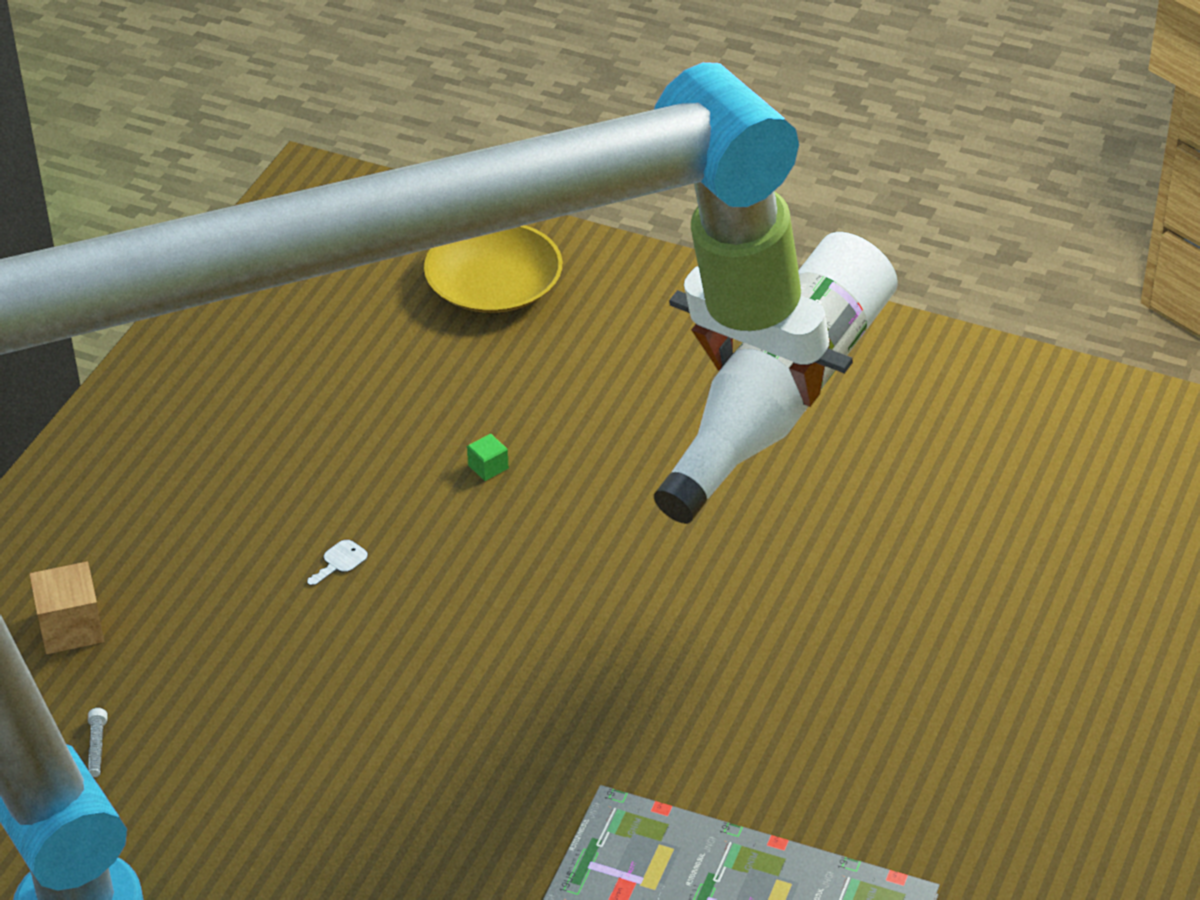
the camera and the bolt at [96, 739] less than 4.2 m apart?
1. Yes 2. No
Answer: 1. Yes
the camera and pixel [402, 789] less than 1 m apart?
1. No 2. Yes
Answer: 1. No
the camera and the key at [340, 560] less than 5 m apart?
1. No 2. Yes
Answer: 2. Yes
the camera and the cube at [487, 457] less than 1 m apart?
1. Yes 2. No
Answer: 2. No
the camera and pixel [791, 321] less than 2 m apart?
1. No 2. Yes
Answer: 2. Yes
